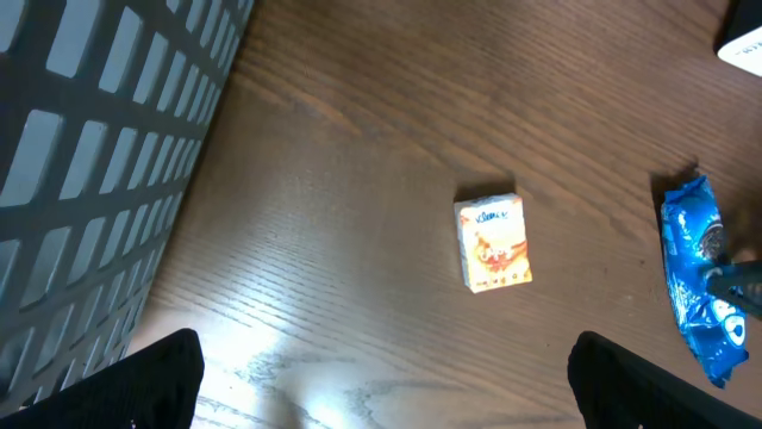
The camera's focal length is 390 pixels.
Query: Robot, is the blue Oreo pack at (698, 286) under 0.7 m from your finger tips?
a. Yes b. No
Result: a
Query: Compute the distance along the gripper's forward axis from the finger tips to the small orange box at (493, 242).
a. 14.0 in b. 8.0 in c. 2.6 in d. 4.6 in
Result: b
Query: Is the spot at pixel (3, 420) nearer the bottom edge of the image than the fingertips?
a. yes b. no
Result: a
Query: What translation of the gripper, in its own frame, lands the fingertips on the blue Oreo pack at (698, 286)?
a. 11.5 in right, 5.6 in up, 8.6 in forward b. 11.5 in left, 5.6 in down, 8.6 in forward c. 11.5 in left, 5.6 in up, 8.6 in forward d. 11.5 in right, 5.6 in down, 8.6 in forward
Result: d
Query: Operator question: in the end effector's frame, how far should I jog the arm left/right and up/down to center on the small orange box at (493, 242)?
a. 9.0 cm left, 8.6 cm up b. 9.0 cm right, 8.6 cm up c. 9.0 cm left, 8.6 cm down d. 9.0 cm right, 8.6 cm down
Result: d
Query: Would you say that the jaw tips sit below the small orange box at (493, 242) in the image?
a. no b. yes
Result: b
